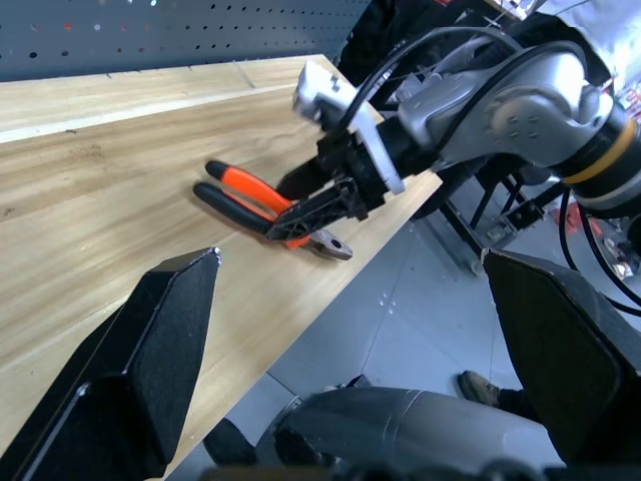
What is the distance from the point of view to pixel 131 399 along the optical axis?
0.202ft

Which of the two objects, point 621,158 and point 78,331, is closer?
point 78,331

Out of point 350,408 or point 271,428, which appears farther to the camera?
point 271,428

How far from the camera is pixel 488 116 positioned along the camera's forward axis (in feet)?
0.85

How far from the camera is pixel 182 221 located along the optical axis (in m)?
0.30

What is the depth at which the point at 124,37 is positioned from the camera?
0.34 metres

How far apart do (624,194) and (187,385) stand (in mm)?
311

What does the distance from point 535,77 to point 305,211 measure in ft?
0.58

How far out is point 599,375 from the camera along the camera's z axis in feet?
0.21

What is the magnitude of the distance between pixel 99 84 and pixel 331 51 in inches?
17.97

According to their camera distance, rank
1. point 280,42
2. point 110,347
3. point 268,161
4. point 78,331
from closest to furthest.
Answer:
1. point 110,347
2. point 78,331
3. point 268,161
4. point 280,42

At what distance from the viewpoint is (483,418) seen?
362 mm

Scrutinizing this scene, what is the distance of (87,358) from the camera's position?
0.204ft

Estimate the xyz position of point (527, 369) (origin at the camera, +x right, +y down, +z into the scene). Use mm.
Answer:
(45, 28, 85)

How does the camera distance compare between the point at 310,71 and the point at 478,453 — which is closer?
the point at 310,71

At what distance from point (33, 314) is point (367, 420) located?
1.093ft

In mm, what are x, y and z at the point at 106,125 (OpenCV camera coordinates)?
(-173, -95, 316)

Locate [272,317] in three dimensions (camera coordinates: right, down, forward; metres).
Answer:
(-0.035, 0.054, 0.290)

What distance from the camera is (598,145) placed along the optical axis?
256 mm

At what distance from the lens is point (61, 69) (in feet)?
1.04

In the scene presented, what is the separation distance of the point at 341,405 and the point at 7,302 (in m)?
0.36

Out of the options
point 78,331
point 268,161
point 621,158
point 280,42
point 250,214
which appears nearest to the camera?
point 78,331

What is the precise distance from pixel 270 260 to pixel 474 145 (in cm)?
17.5
